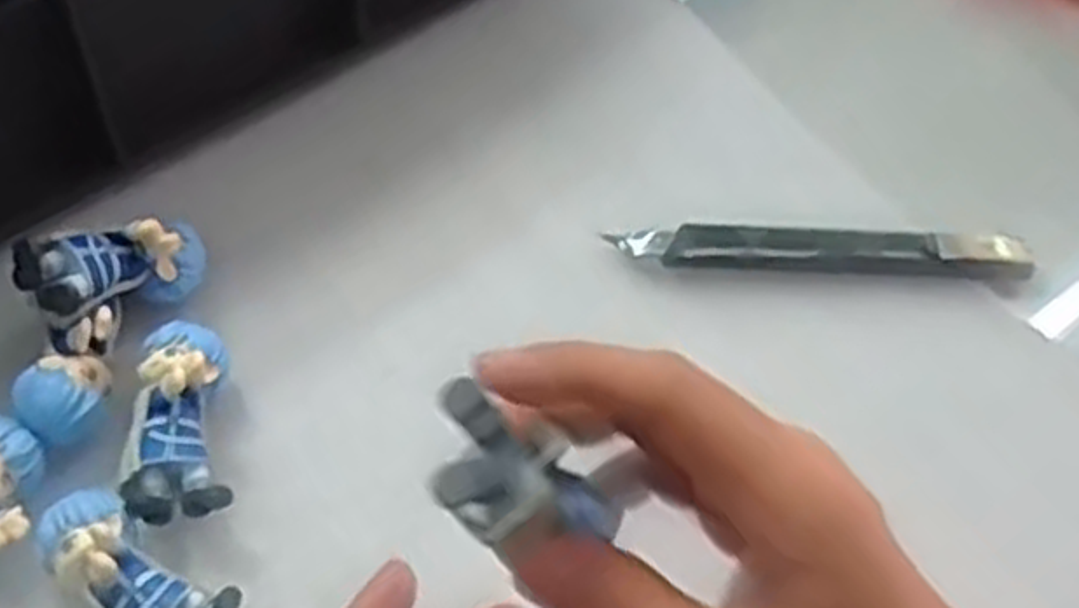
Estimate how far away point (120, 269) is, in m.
0.373
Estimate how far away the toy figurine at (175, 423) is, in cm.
37.1
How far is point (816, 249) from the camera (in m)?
0.410
